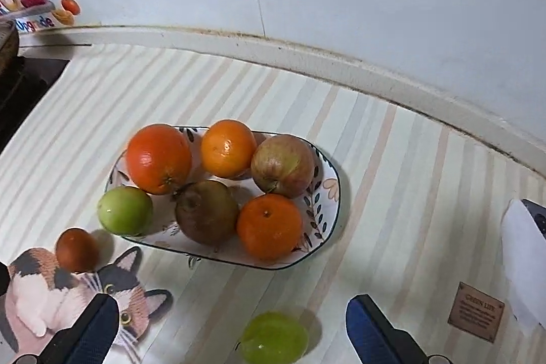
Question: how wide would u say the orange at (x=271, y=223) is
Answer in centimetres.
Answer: 6.0 centimetres

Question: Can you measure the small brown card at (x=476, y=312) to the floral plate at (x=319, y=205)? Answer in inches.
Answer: 8.7 inches

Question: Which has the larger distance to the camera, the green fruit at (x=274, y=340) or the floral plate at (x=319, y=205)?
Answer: the floral plate

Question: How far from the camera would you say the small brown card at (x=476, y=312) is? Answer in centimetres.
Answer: 24.7 centimetres

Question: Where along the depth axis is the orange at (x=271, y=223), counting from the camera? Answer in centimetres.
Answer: 27.9 centimetres

